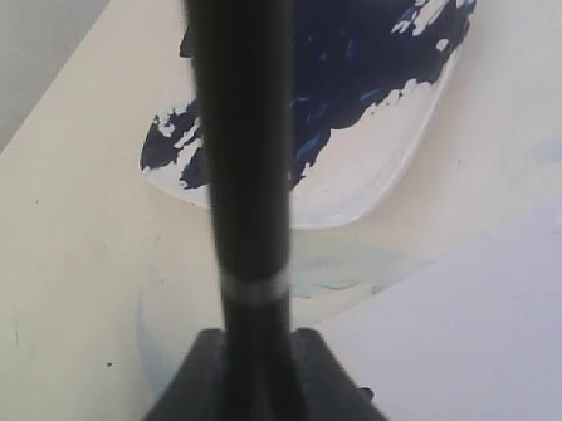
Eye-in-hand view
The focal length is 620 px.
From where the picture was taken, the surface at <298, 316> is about 33.8 cm away.
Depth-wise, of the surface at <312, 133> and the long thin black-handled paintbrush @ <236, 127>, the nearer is the long thin black-handled paintbrush @ <236, 127>.
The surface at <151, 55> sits 54.1 cm from the camera.
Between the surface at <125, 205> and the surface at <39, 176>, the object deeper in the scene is the surface at <39, 176>.
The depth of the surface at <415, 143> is 28.6 cm.
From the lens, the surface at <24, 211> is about 64.7 cm away.
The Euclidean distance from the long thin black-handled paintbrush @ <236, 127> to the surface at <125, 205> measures 45.2 cm.
